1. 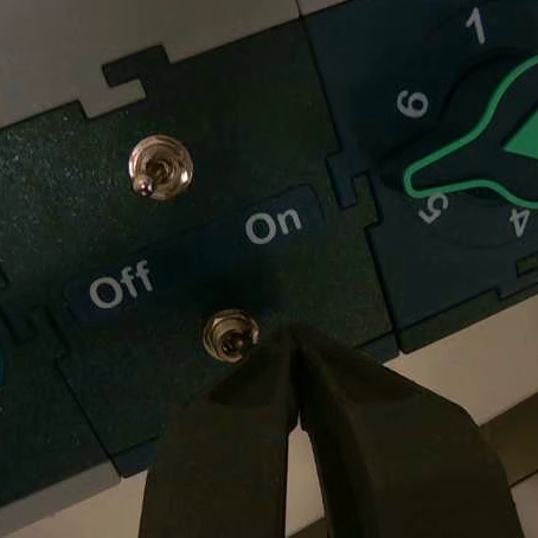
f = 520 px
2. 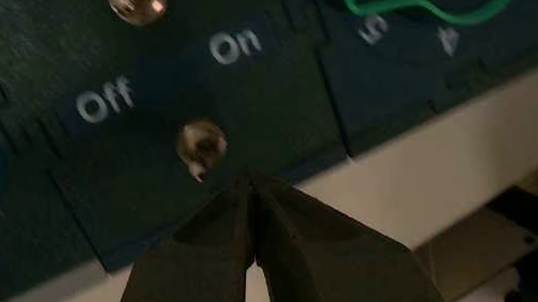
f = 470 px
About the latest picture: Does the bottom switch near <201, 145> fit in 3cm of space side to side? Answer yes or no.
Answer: yes
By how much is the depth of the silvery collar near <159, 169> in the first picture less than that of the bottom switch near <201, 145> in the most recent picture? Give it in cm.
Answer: 2.3cm
